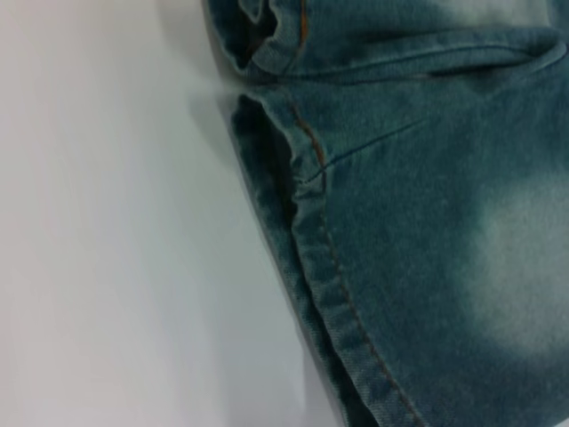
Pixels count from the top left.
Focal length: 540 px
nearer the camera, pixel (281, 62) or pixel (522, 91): pixel (281, 62)
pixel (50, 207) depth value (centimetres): 16.7
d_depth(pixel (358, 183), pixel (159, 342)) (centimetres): 5.1
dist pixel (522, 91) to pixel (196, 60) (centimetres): 18.0
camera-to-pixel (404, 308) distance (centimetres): 22.5
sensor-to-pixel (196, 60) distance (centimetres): 20.8
